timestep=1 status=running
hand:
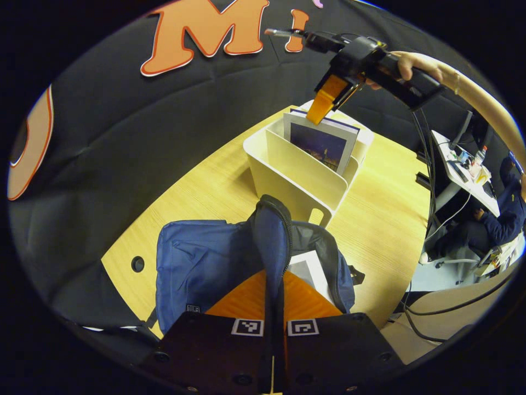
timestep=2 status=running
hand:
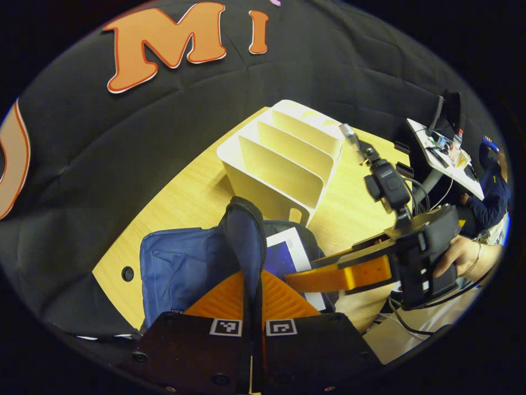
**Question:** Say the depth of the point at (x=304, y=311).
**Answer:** ~78 millimeters

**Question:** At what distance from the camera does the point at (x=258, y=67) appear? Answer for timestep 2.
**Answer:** ~557 millimeters

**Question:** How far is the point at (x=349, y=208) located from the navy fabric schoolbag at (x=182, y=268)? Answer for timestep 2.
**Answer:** ~465 millimeters

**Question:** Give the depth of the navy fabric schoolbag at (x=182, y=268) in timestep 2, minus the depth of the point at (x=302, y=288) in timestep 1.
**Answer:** 200 millimeters

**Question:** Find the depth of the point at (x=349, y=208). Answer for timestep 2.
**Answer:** ~466 millimeters

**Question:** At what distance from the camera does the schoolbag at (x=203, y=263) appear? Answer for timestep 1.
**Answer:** ~312 millimeters

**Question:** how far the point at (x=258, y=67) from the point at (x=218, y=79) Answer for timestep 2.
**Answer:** ~257 millimeters

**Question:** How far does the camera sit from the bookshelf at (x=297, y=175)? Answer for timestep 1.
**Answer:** ~445 millimeters

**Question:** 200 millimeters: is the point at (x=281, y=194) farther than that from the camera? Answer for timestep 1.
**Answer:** yep

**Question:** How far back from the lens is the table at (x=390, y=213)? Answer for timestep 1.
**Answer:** ~426 millimeters

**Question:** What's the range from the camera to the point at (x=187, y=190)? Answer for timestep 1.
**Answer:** ~540 millimeters

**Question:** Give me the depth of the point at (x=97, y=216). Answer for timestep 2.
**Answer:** ~318 millimeters

